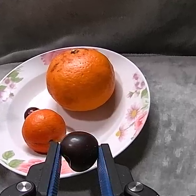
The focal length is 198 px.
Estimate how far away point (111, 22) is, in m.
0.26
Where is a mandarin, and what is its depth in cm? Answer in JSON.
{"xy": [43, 130], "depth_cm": 16.7}
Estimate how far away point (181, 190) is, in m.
0.14
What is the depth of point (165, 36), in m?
0.25
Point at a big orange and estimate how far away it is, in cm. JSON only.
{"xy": [80, 79], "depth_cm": 17.9}
